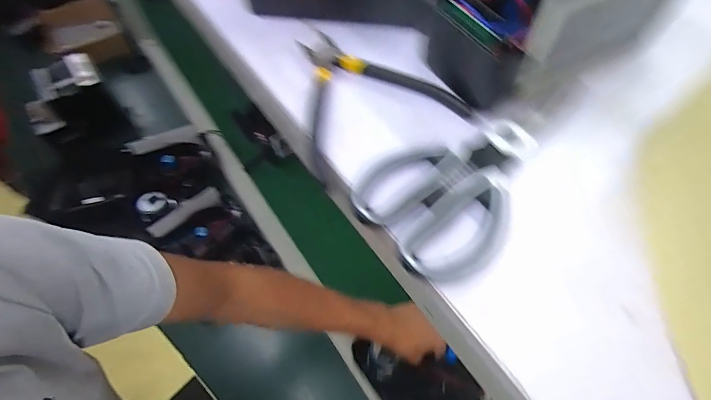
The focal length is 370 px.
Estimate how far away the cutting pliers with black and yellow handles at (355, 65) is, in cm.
28.4
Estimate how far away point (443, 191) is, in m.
0.227
